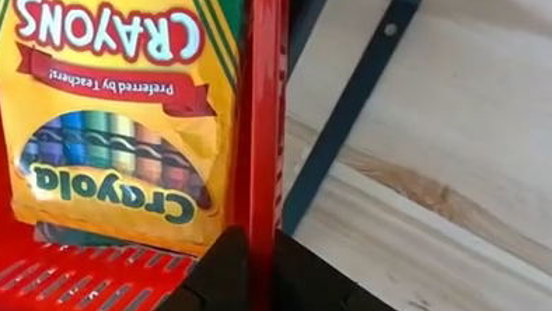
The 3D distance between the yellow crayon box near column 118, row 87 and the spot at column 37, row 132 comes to 0.04 metres.
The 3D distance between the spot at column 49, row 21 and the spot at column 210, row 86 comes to 0.05 metres.
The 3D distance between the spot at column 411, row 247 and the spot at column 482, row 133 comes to 0.07 metres.
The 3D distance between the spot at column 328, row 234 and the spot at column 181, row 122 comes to 0.18 metres.
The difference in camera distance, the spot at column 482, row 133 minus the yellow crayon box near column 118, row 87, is 0.12 metres.
